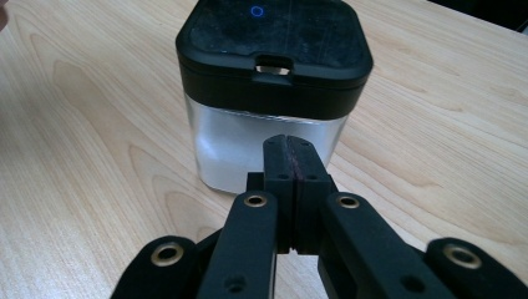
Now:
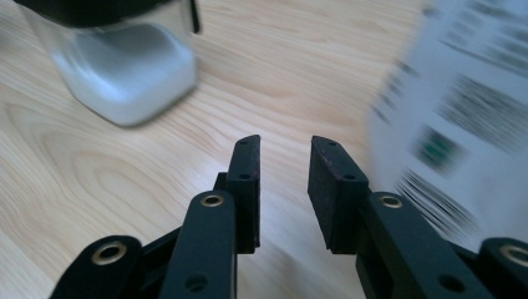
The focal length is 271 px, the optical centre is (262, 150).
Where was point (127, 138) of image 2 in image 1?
hidden
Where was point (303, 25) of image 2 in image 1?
[431, 84]
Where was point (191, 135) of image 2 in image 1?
hidden
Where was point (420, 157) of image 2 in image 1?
out of view
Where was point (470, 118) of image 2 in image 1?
out of view
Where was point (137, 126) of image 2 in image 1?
hidden
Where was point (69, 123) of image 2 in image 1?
[189, 182]
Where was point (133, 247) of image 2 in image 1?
on the gripper
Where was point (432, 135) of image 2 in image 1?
out of view
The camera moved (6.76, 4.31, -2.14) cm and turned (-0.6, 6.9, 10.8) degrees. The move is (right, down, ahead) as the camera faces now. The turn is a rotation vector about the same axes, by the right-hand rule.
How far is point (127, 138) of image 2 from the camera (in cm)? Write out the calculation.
In image 1: hidden, so can't triangulate
Depth by eye ≈ 16.7 cm
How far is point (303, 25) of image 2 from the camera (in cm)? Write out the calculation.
In image 1: (431, 84)
Lens distortion: small
Corrected for the turn = (431, 84) rotated by (0.6, -6.9, -10.8) degrees = (375, 59)
Parallax in x = 375 - 303 = 72 px
Pixels from centre = 375 - 262 = 113 px
Depth = (focal length × move right - pixels from centre × move ahead) / parallax = (271 × 6.76 - 113 × (-2.14)) / 72 = (1831.96 - (-241.82)) / 72 = 2073.78 / 72 = 28.8 cm
